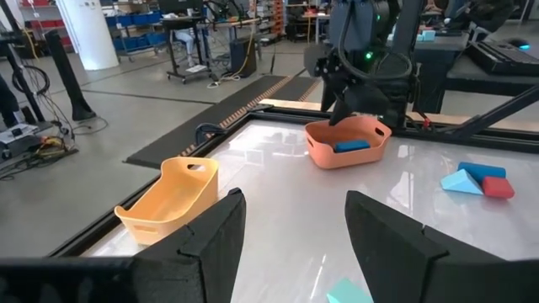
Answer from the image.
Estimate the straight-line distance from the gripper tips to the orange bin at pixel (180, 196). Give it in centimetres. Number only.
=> 40.9
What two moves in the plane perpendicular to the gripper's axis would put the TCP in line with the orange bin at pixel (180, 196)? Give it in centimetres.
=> 17.1 to the left, then 17.8 down
